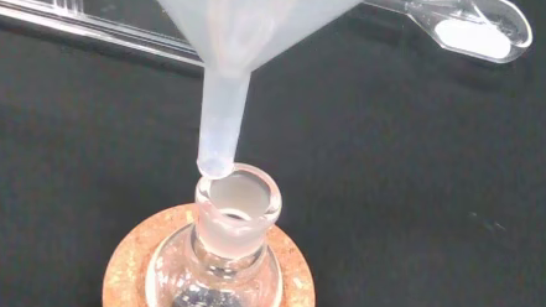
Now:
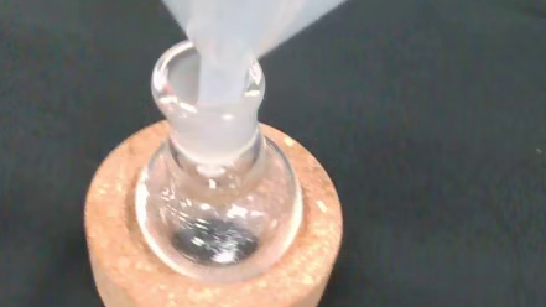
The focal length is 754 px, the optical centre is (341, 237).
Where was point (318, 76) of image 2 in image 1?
[287, 151]
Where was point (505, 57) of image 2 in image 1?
[446, 128]
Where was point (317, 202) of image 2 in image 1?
[294, 279]
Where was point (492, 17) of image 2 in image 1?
[434, 91]
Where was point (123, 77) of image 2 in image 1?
[117, 158]
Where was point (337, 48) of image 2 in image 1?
[302, 124]
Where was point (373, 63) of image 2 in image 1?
[333, 137]
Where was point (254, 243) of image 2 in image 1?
out of view
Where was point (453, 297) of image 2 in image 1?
out of view
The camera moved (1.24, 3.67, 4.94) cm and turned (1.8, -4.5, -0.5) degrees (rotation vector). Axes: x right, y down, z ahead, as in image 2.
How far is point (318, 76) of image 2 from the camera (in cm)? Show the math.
Same point in image 1: (287, 151)
Lens distortion: small
With the camera's turn undone = (287, 151) rotated by (-1.8, 4.5, 0.5) degrees = (347, 175)
Parallax in y = 175 − 76 = 99 px
Pixels from centre = 175 − 237 = -62 px
Depth = (focal length × move down − pixels from centre × move ahead) ÷ parallax = (754 × 3.67 − (-62) × 4.94) ÷ 99 = (2767.18 − (-306.28)) ÷ 99 = 3073.46 ÷ 99 = 31.0 cm
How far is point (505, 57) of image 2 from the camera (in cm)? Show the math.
Same point in image 1: (446, 128)
Lens distortion: small
With the camera's turn undone = (446, 128) rotated by (-1.8, 4.5, 0.5) degrees = (507, 152)
Parallax in y = 152 − 57 = 95 px
Pixels from centre = 152 − 237 = -85 px
Depth = (focal length × move down − pixels from centre × move ahead) ÷ parallax = (754 × 3.67 − (-85) × 4.94) ÷ 95 = (2767.18 − (-419.9)) ÷ 95 = 3187.08 ÷ 95 = 33.5 cm
